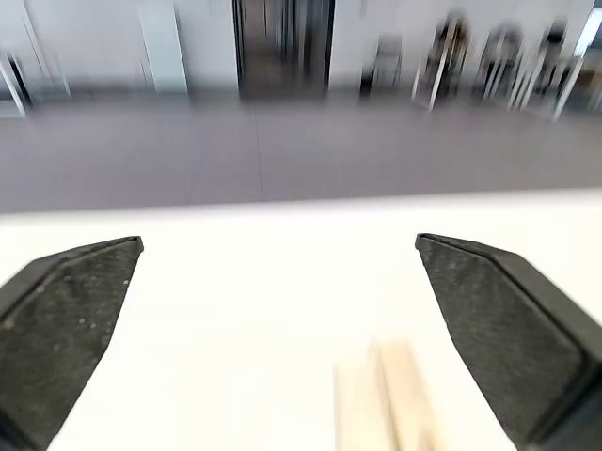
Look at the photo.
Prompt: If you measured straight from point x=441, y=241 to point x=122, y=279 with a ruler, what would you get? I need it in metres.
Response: About 0.098 metres.

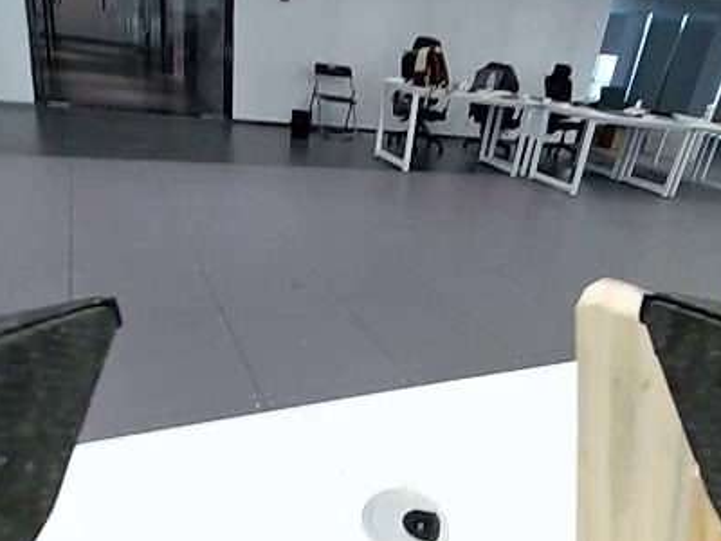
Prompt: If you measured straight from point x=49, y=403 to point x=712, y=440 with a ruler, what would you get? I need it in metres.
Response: About 0.095 metres.

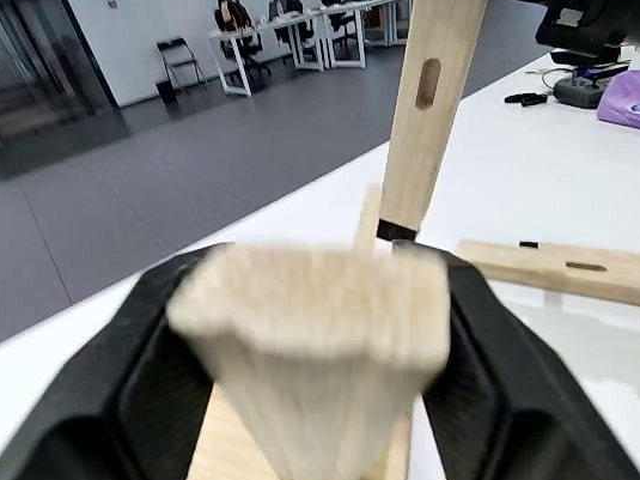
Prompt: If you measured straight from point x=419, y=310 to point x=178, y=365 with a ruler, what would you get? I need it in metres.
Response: About 0.043 metres.

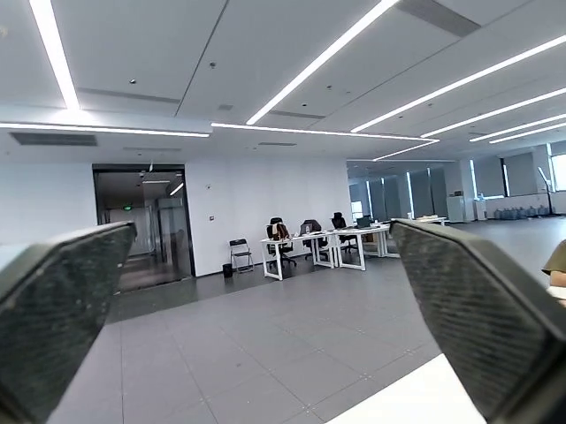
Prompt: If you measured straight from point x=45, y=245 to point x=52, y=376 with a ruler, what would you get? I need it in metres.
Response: About 0.028 metres.

